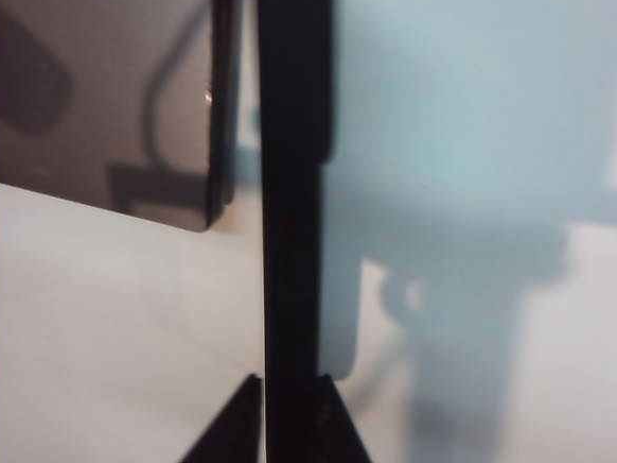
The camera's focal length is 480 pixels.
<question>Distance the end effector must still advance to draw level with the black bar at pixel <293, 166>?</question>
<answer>Approximately 3 in.</answer>
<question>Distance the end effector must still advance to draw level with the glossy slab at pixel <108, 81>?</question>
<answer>Approximately 3 in.</answer>
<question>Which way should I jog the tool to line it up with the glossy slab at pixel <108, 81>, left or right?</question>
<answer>Left!</answer>
